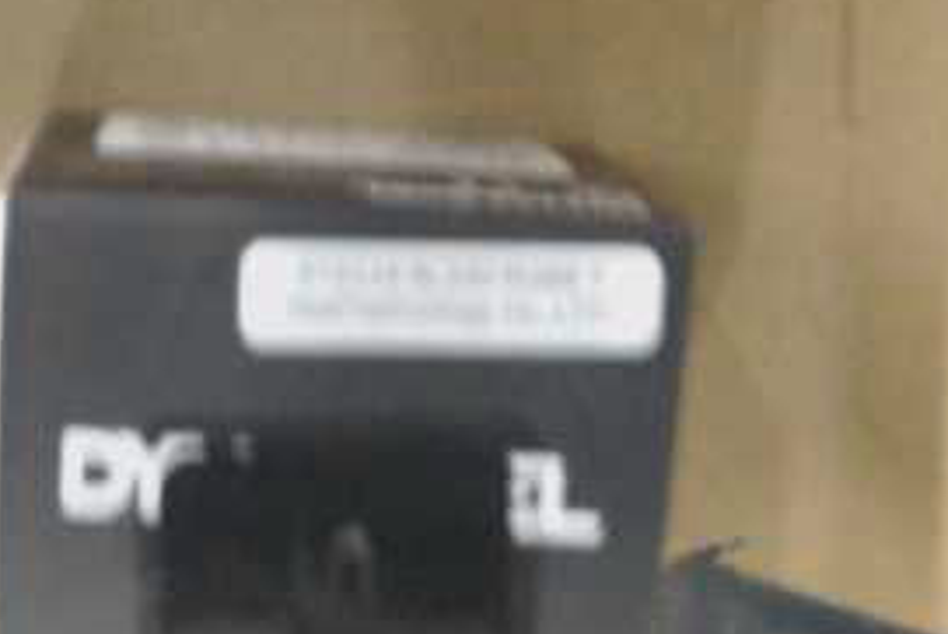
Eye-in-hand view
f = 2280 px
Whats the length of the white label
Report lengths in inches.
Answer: My estimate is 1.4 inches.
